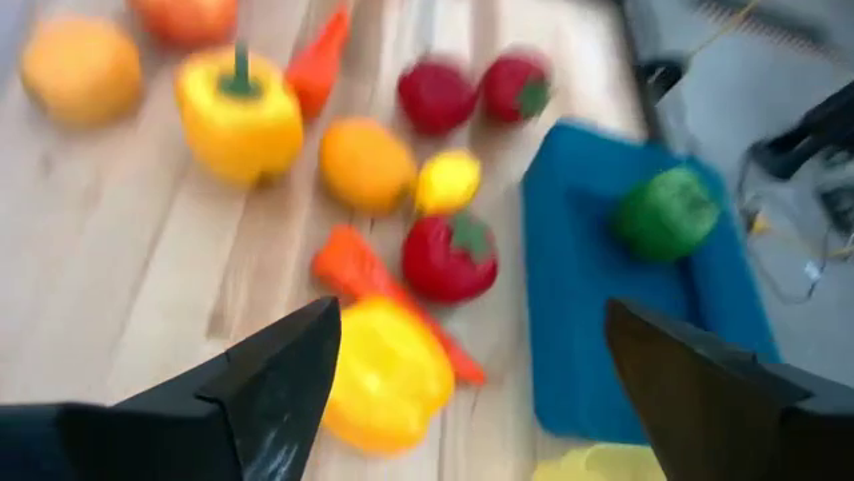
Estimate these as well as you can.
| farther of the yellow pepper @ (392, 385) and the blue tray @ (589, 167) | blue tray |
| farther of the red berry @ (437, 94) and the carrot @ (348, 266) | red berry |
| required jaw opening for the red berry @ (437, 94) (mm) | 59 |
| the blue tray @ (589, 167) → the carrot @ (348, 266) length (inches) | 10 |
